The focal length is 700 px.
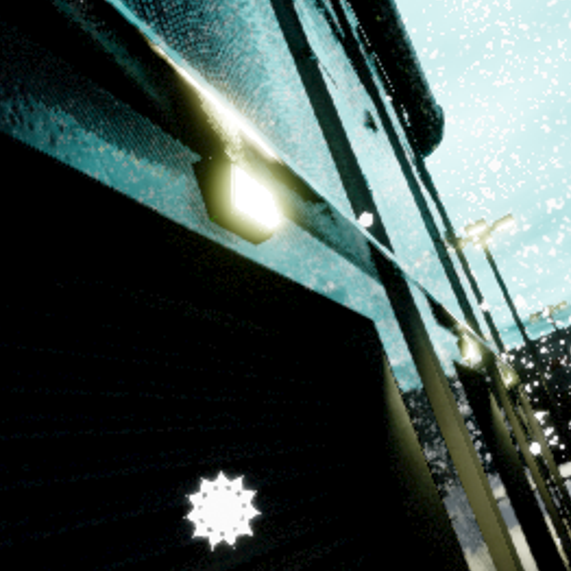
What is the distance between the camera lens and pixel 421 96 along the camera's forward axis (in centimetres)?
2093

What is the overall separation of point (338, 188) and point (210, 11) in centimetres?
219

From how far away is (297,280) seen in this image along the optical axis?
381 centimetres

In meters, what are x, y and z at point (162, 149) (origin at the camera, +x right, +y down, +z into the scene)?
(-0.48, -0.54, 2.82)

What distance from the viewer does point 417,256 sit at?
10.4 metres

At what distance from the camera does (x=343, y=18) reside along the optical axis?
1608 centimetres

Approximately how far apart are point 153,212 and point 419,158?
21.7 m

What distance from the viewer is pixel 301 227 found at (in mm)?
4388

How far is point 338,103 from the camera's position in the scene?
727 cm

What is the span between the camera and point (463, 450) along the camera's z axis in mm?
5812

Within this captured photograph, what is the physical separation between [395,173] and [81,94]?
36.6 ft

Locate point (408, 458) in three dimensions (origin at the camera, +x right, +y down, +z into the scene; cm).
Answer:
(90, 125, 496)

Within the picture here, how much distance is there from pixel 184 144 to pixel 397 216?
24.1 feet

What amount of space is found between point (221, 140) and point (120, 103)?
1.95 ft

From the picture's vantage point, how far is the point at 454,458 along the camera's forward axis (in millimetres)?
5826

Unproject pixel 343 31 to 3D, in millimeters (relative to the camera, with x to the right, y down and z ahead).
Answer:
(1366, -5784, 16025)

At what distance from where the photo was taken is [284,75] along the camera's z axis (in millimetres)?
6234
